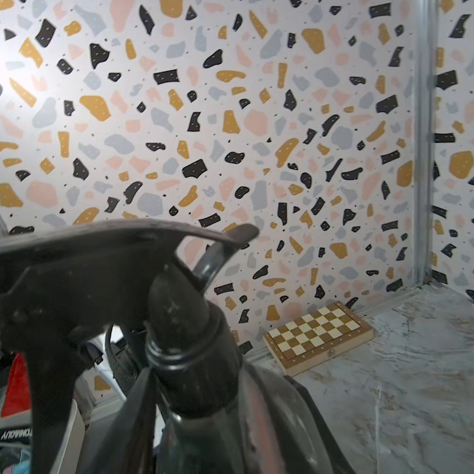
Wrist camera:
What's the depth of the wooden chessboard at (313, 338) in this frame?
71.4 centimeters.

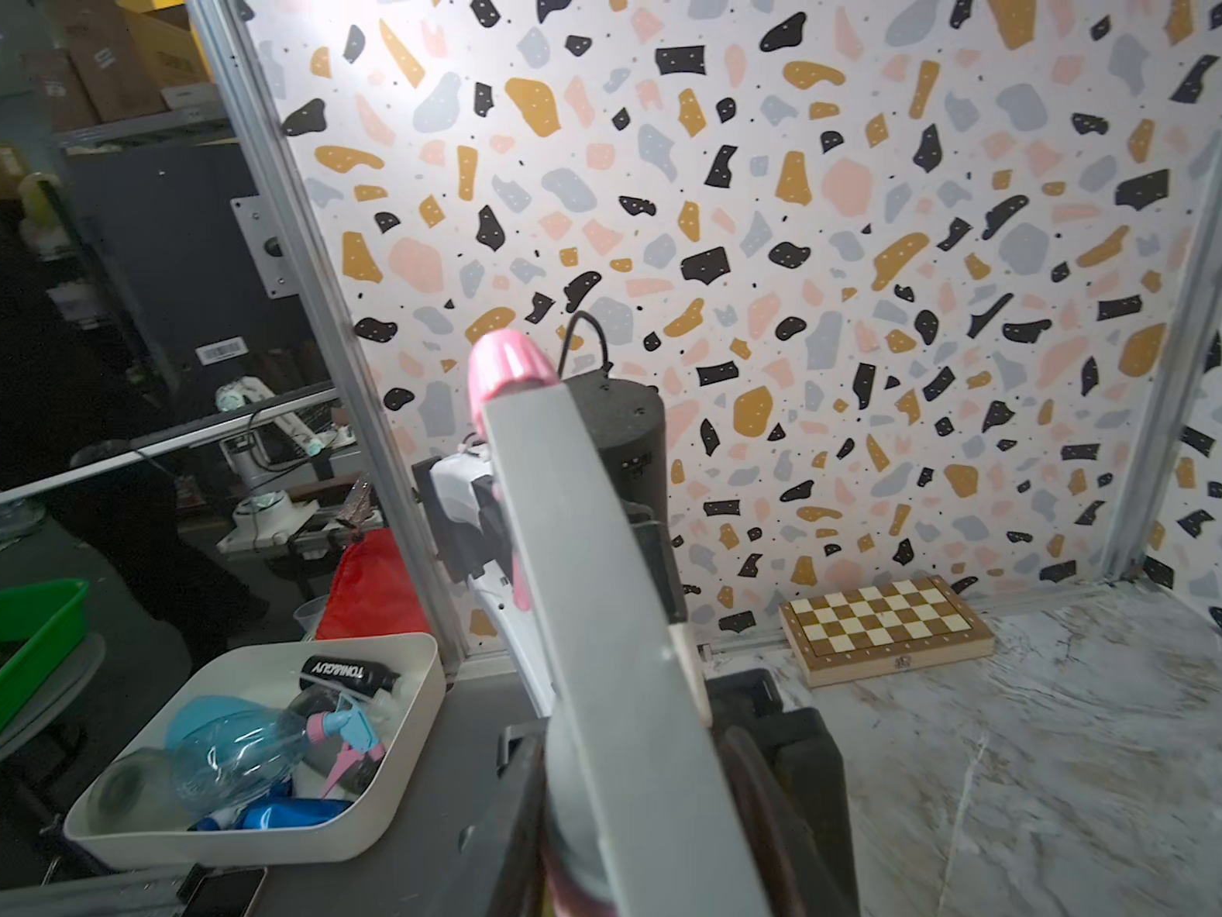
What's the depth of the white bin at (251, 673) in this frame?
74.5 centimeters.

